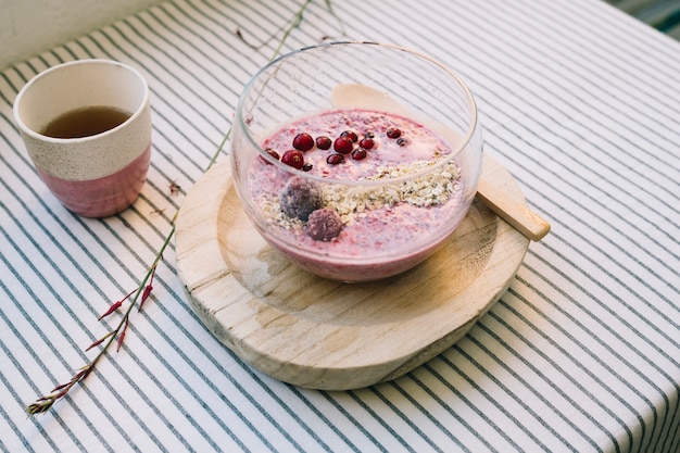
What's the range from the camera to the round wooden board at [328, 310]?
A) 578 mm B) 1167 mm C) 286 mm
A) 578 mm
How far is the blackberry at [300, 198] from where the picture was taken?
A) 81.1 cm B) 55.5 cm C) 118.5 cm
B) 55.5 cm
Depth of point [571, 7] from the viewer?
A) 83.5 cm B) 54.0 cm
A) 83.5 cm
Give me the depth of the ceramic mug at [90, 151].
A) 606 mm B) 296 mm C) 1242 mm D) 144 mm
A) 606 mm
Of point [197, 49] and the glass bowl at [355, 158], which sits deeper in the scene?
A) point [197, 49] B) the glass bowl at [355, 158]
A) point [197, 49]
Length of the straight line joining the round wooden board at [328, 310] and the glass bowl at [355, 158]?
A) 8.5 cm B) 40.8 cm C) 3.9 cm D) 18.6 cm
A) 8.5 cm
